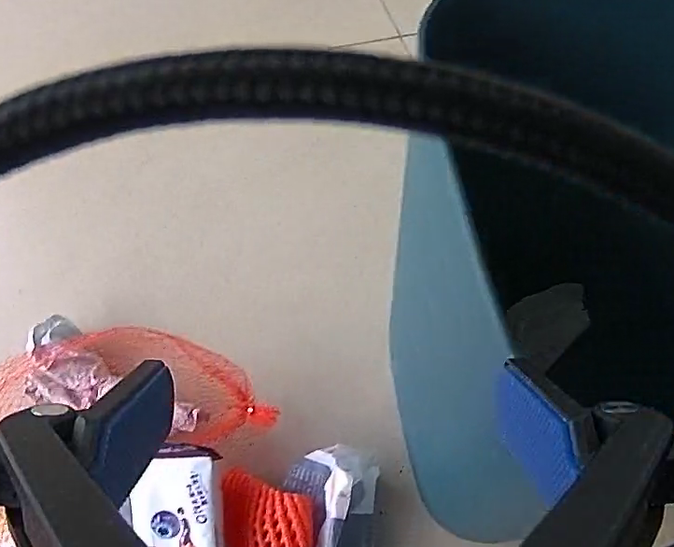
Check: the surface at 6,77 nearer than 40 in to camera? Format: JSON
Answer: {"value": true}
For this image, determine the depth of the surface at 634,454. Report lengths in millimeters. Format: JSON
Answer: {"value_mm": 85}
